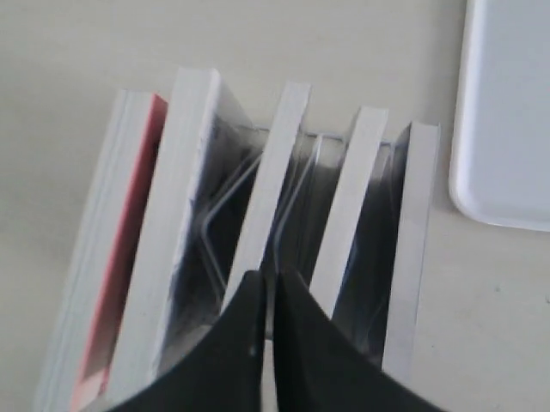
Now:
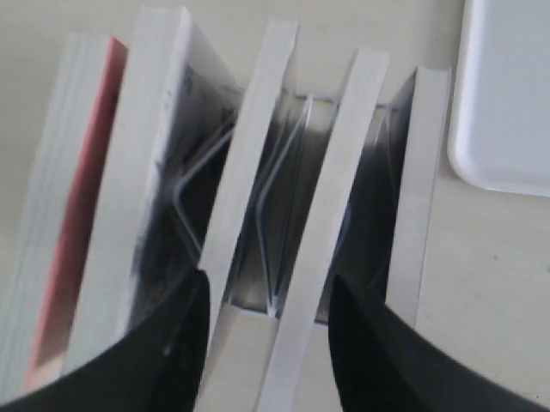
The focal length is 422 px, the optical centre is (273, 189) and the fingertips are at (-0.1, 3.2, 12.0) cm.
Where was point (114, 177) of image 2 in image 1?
[155, 213]
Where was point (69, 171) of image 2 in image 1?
[117, 210]
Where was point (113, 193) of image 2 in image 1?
[154, 227]
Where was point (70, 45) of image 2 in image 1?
[119, 99]
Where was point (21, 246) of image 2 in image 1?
[74, 275]
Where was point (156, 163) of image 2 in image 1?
[190, 200]
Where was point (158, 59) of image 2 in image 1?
[193, 112]
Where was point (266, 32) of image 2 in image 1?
[284, 92]
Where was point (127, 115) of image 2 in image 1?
[166, 159]
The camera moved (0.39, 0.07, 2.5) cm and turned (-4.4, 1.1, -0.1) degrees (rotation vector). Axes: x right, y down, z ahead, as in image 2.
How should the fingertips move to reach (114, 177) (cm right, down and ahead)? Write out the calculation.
In image 1: (155, 213)
Lens distortion: small
Corrected for the turn = (155, 213) rotated by (4.4, -1.1, 0.1) degrees = (146, 180)
Shift in x = 146 - 114 = 32 px
Pixels from centre = 146 - 273 = -127 px
Depth = (focal length * move right - pixels from centre * move ahead) / shift = (422 * 0.39 - (-127) * 2.5) / 32 = (164.58 - (-317.5)) / 32 = 482.08 / 32 = 15.1 cm
Right of the camera = (x - centre x) * depth / focal length = (114 - 273) * 15.1 / 422 = -5.7 cm
Down from the camera = (y - centre y) * depth / focal length = (177 - 189) * 15.1 / 422 = -0.4 cm
From the fingertips = (right, down, depth) - fingertips = (-5.7, -0.4, 15.1) - (-0.1, 3.2, 12.0) = (-5.6, -3.6, 3.1) cm
Between the fingers? no
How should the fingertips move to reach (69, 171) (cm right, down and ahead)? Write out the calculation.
In image 1: (117, 210)
Lens distortion: small
Corrected for the turn = (117, 210) rotated by (4.4, -1.1, 0.1) degrees = (108, 177)
Shift in x = 108 - 69 = 39 px
Pixels from centre = 108 - 273 = -165 px
Depth = (focal length * move right - pixels from centre * move ahead) / shift = (422 * 0.39 - (-165) * 2.5) / 39 = (164.58 - (-412.5)) / 39 = 577.08 / 39 = 14.8 cm
Right of the camera = (x - centre x) * depth / focal length = (69 - 273) * 14.8 / 422 = -7.2 cm
Down from the camera = (y - centre y) * depth / focal length = (171 - 189) * 14.8 / 422 = -0.6 cm
From the fingertips = (right, down, depth) - fingertips = (-7.2, -0.6, 14.8) - (-0.1, 3.2, 12.0) = (-7.1, -3.8, 2.8) cm
Between the fingers? no
